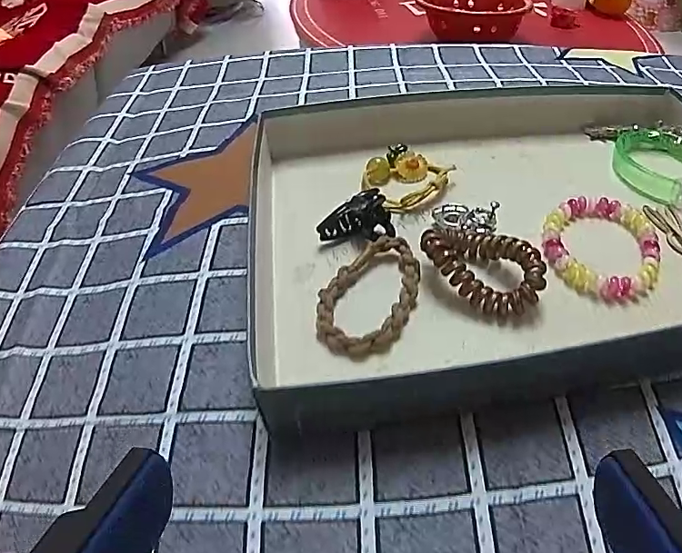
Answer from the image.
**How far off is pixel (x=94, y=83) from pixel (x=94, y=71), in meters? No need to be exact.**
0.03 m

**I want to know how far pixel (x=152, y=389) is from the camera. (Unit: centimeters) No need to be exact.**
23 cm

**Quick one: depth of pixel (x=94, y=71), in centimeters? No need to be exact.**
128 cm

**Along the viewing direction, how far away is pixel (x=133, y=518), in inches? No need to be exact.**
4 in

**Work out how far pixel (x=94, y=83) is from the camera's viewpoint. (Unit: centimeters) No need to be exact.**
128 cm

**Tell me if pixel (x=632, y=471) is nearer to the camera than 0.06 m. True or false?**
False

